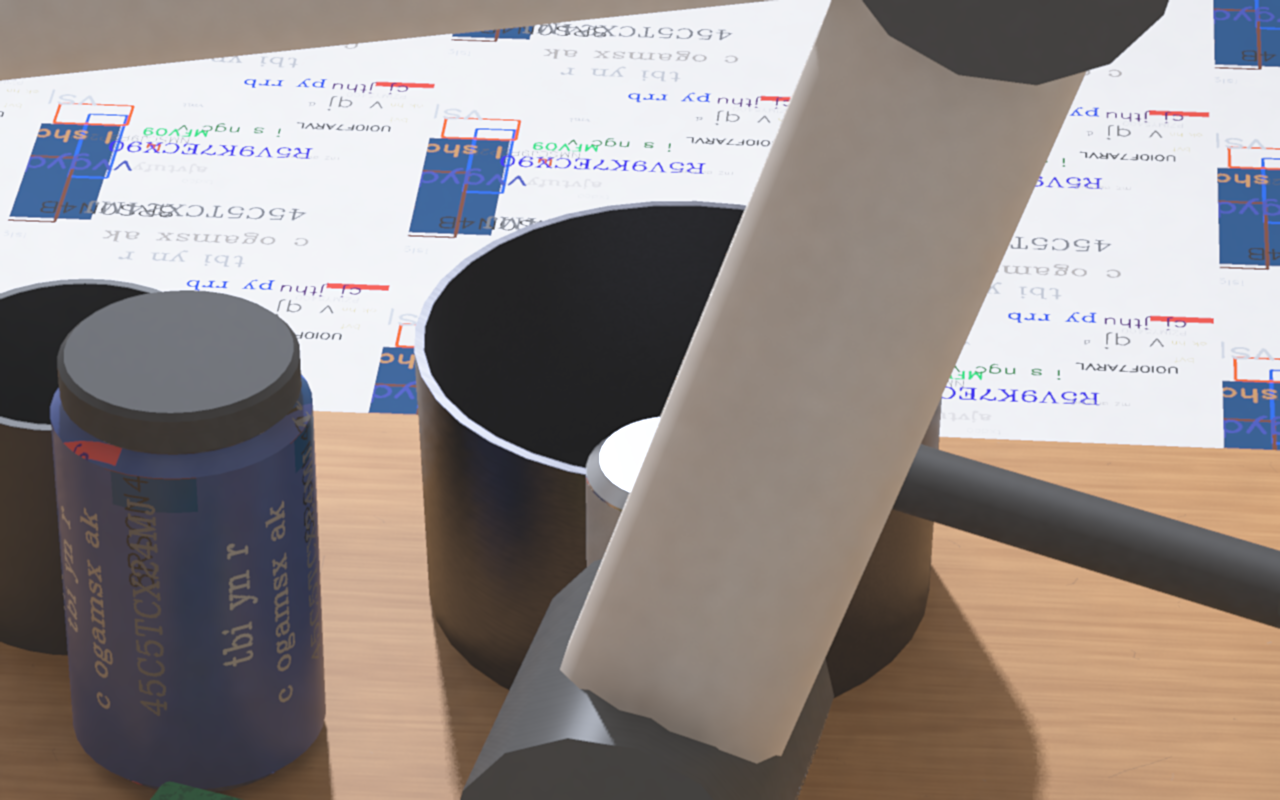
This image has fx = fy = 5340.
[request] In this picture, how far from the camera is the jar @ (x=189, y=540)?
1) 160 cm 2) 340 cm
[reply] 1)
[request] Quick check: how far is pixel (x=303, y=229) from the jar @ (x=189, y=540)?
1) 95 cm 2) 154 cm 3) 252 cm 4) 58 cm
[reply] 2)
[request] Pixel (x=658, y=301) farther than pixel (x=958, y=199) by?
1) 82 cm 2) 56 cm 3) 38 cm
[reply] 2)
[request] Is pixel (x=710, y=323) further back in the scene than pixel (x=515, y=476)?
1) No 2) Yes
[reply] 1)
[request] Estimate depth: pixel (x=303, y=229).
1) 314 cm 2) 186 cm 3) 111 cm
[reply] 1)
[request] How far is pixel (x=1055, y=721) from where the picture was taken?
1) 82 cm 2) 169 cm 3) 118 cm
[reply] 2)
